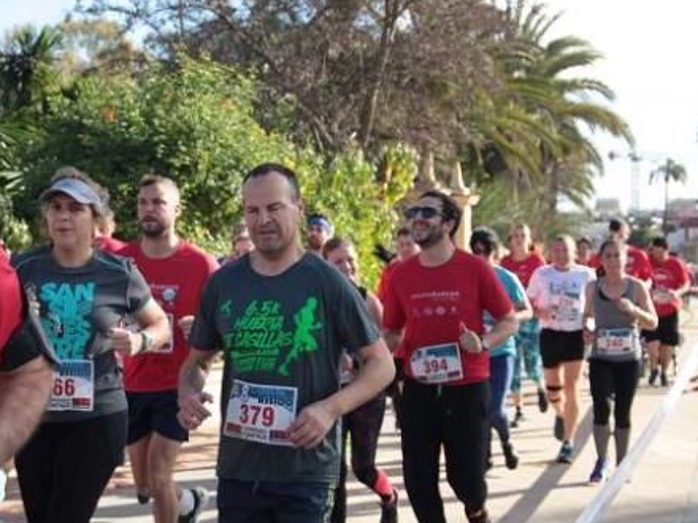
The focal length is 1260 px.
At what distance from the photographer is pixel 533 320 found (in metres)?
14.4

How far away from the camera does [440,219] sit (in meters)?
6.55

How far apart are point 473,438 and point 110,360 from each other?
7.34 ft

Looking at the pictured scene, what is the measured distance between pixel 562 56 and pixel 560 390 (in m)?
27.5

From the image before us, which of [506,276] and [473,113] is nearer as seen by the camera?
[506,276]

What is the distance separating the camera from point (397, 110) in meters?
22.8

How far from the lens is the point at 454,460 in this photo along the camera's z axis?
22.0ft

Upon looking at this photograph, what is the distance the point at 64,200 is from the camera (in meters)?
5.13

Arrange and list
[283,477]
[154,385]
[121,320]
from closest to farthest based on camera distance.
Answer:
[283,477], [121,320], [154,385]

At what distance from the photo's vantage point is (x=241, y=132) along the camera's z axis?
50.6ft

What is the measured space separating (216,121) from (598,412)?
6917 millimetres

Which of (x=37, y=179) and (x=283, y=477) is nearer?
(x=283, y=477)

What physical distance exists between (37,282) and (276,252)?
131 centimetres

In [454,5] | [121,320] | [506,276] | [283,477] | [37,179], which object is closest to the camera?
[283,477]

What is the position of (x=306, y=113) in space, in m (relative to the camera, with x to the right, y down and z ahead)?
(-0.72, -2.53, 21.64)

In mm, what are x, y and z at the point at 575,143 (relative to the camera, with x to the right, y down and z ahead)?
(6534, -3452, 38067)

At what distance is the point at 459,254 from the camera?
6939mm

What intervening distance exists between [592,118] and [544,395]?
81.5ft

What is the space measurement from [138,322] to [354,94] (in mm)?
17300

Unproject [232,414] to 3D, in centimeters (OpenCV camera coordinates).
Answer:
(-42, 55, 450)

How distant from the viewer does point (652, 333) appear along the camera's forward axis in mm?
17064

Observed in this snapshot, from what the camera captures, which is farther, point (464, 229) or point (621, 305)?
point (464, 229)

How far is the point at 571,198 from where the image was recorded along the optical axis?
48.7 m
